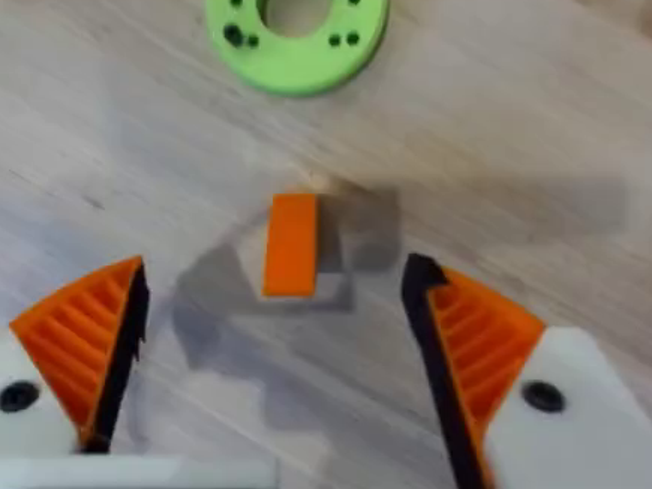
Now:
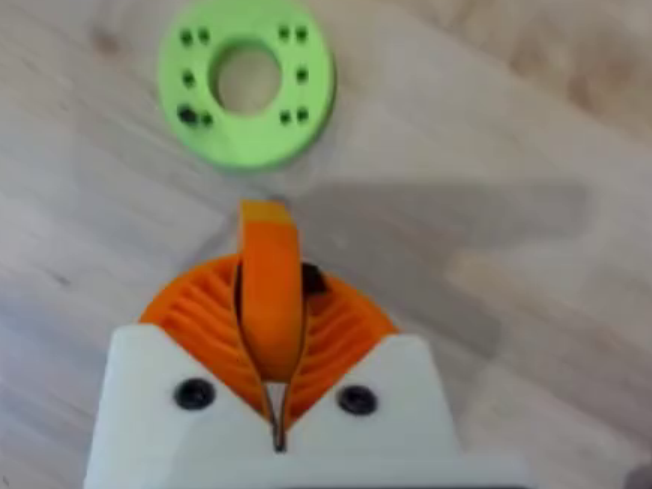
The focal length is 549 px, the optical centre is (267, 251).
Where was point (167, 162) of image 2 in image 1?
[206, 82]
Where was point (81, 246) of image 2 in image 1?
[115, 169]
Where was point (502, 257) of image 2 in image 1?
[560, 192]
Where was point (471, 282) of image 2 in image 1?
[524, 218]
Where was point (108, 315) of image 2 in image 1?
[141, 241]
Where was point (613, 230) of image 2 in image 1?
out of view
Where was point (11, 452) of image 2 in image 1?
hidden
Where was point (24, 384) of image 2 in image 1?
hidden
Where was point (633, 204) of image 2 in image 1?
out of view
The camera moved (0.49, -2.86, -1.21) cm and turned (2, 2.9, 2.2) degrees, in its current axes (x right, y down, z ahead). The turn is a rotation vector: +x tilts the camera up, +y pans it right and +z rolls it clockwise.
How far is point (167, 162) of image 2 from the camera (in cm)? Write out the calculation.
Match in image 1: (206, 82)
Lens distortion: small
Without the rotation = (206, 82) rotated by (-2, -2.9, -2.2) degrees = (172, 105)
Shift in y = 105 − 162 = -57 px
Pixels from centre = 105 − 251 = -146 px
Depth = (focal length × move down − pixels from centre × move ahead) ÷ shift = (549 × (-2.86) − (-146) × (-1.21)) ÷ (-57) = (-1570.14 − 176.66) ÷ (-57) = -1746.8 ÷ (-57) = 30.6 cm
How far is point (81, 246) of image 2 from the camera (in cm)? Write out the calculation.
Match in image 1: (115, 169)
Lens distortion: small
Without the rotation = (115, 169) rotated by (-2, -2.9, -2.2) degrees = (83, 194)
Shift in y = 194 − 246 = -52 px
Pixels from centre = 194 − 251 = -57 px
Depth = (focal length × move down − pixels from centre × move ahead) ÷ shift = (549 × (-2.86) − (-57) × (-1.21)) ÷ (-52) = (-1570.14 − 68.97) ÷ (-52) = -1639.11 ÷ (-52) = 31.5 cm
